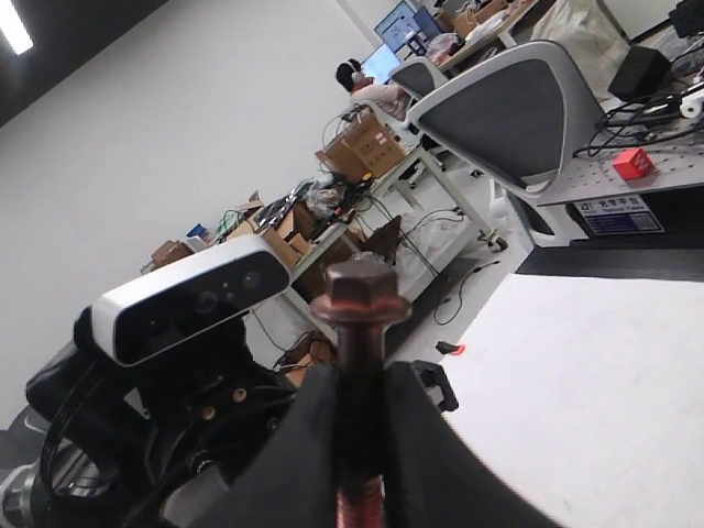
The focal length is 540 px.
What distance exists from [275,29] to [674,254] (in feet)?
9.84

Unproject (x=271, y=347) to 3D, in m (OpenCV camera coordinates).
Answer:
(-0.337, 0.427, 2.169)

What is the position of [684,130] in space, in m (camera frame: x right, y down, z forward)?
(0.425, -0.142, 0.702)

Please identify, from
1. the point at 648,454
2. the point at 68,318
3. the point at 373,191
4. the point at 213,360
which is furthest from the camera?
the point at 68,318

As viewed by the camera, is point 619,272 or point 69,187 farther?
point 69,187

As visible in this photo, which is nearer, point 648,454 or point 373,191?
point 648,454

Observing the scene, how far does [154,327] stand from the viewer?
0.20 meters

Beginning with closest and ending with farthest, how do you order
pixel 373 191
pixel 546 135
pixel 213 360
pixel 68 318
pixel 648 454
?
pixel 213 360
pixel 648 454
pixel 546 135
pixel 373 191
pixel 68 318

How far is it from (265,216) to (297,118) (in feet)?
4.16

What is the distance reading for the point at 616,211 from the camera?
28.86 inches

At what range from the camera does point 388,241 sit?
2241 millimetres

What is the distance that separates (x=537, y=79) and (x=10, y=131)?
9.247 feet

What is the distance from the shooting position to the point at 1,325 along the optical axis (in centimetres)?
283.3

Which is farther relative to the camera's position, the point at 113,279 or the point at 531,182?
the point at 113,279

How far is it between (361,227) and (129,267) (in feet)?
4.69

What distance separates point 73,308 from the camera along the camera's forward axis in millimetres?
2923

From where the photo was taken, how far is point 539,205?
0.83 m

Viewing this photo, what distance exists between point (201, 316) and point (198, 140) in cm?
306.8

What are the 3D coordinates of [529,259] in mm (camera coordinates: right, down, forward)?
(274, 29, 851)

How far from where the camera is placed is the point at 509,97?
1.09 metres

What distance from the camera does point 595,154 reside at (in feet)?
2.71

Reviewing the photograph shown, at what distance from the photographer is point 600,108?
104.1cm

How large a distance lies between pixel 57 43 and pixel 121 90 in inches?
14.84
